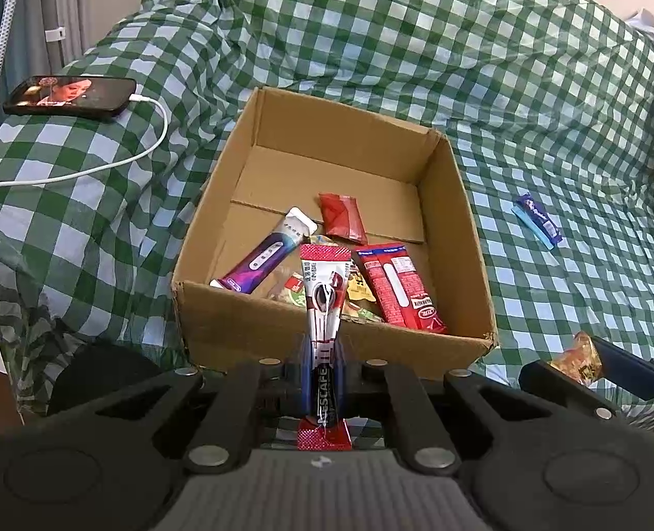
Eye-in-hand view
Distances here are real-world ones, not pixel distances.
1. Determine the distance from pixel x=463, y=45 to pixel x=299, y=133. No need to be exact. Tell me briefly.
Close to 0.44 m.
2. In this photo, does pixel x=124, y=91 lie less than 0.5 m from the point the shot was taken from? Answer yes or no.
Yes.
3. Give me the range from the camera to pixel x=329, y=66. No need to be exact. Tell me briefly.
Approximately 0.71 m.
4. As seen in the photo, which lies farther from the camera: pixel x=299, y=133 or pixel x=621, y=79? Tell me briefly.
Pixel x=621, y=79 is farther.
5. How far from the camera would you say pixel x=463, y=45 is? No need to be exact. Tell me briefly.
Close to 0.67 m.
